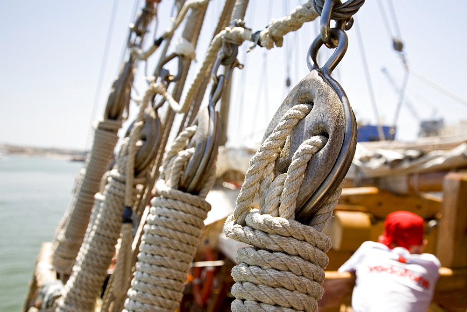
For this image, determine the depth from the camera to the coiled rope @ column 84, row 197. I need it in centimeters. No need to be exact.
165 centimeters
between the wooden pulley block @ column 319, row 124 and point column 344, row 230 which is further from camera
Point column 344, row 230
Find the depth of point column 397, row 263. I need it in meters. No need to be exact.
1.44 meters
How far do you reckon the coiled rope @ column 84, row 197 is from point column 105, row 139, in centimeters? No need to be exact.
20 centimeters
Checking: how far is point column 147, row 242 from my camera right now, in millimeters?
996 millimeters
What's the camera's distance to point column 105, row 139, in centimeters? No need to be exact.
163 centimeters
